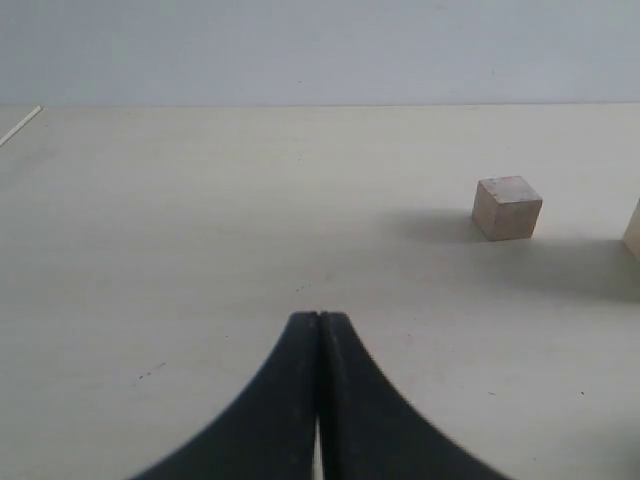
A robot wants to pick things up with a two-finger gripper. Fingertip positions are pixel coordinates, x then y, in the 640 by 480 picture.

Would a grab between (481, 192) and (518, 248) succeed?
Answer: Yes

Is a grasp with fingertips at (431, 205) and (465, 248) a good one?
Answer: No

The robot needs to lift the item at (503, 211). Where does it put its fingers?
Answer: [[471, 193], [520, 248]]

